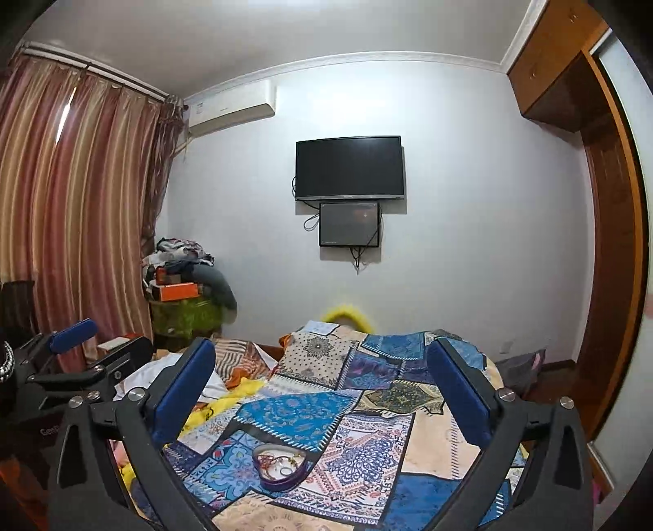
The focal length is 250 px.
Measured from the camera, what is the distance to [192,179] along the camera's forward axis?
2.01 meters

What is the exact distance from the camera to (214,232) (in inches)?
77.83

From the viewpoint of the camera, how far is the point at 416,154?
1.50m

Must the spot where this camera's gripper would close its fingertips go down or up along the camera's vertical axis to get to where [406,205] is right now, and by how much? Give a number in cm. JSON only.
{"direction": "up", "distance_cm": 46.2}

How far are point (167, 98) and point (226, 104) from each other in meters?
0.79

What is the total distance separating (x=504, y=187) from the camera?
4.410 ft

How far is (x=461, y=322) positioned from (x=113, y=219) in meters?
2.68

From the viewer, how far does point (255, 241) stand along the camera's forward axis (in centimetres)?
187.6

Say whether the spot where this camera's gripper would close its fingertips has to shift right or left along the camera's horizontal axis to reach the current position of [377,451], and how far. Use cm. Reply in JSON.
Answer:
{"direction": "right", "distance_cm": 10.4}

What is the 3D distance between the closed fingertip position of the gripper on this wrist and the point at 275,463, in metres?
0.39

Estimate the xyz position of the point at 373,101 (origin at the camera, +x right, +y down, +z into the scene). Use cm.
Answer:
(40.8, -124.2, 152.9)

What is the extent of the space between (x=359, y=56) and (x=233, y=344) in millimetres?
2294

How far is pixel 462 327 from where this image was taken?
1532mm

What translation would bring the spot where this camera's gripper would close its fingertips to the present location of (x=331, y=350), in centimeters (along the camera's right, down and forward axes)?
(4.7, 25.0, 74.1)

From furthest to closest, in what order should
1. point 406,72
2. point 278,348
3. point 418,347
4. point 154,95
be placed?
point 154,95, point 406,72, point 278,348, point 418,347

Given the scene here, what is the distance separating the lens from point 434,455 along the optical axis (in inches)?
13.14

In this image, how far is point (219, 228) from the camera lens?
195.9 cm

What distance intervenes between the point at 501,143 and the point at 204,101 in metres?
2.50

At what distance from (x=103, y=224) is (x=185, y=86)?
151.4cm

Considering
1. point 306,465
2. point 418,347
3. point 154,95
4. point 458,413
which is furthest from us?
point 154,95

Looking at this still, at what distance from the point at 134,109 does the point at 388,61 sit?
7.248 ft

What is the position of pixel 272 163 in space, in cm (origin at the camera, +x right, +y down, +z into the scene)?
(-35.2, -80.9, 178.7)

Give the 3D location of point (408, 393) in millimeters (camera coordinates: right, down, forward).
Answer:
(253, 345, 618)

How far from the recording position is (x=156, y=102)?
1.69 metres

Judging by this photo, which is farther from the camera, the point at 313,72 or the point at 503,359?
the point at 313,72

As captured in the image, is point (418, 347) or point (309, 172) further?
point (309, 172)
